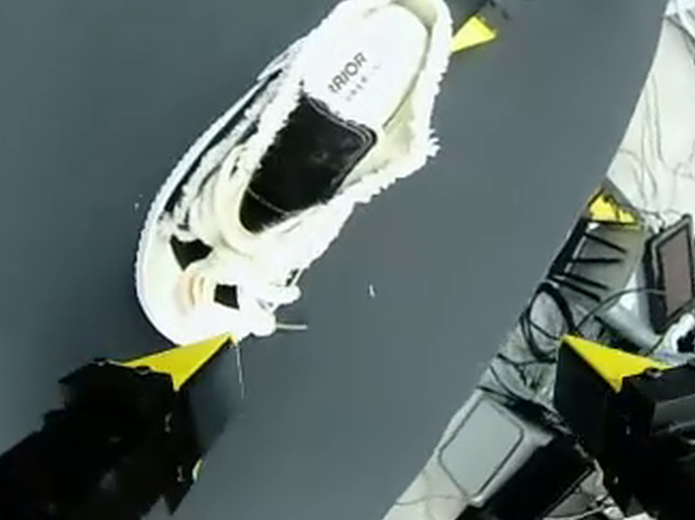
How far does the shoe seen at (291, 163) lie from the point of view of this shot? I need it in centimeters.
About 19.8 cm
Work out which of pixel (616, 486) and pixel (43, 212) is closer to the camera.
Pixel (616, 486)
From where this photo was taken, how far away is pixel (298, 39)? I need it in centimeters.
About 27.1 cm
